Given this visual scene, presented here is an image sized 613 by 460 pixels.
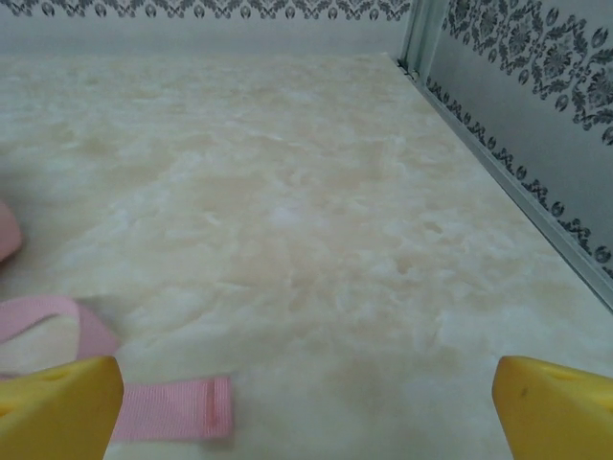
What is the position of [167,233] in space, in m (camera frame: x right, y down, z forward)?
(-0.094, -0.001, 0.255)

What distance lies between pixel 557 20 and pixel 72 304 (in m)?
0.447

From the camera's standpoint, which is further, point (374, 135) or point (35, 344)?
point (374, 135)

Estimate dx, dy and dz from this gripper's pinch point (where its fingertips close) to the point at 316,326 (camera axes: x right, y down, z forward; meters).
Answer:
(0.005, 0.016, 0.116)

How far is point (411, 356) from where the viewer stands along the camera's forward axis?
20.0cm

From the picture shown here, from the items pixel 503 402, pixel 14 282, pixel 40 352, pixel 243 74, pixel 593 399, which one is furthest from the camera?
pixel 243 74

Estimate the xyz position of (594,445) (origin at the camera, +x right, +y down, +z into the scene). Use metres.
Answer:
(0.049, 0.036, 0.064)

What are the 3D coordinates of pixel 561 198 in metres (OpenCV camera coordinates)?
(0.237, -0.033, 0.346)

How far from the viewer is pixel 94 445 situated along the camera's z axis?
8.3 centimetres

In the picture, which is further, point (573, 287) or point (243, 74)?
point (243, 74)

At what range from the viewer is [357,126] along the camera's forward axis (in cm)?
37.7

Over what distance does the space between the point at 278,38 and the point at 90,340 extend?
0.469 m

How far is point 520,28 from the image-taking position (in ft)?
1.251

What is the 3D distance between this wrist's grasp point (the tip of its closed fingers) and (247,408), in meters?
0.099

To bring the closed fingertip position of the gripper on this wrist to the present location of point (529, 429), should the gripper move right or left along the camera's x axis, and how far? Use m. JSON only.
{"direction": "right", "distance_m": 0.048}

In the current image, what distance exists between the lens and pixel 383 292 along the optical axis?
23.0cm

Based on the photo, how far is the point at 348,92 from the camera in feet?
1.421

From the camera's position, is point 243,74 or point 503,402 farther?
point 243,74

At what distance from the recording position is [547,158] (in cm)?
36.0

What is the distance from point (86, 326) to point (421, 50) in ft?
1.800

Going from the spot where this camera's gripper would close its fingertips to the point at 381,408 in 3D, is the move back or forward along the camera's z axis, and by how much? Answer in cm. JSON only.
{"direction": "forward", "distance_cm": 8.6}

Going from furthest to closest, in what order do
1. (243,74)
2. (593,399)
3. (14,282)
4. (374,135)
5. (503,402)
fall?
(243,74)
(374,135)
(14,282)
(503,402)
(593,399)

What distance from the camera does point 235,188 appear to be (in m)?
0.294

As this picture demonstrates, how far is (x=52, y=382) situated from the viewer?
0.075 m

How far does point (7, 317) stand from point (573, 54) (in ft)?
1.512

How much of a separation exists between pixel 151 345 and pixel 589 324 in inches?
9.84

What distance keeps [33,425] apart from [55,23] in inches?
21.99
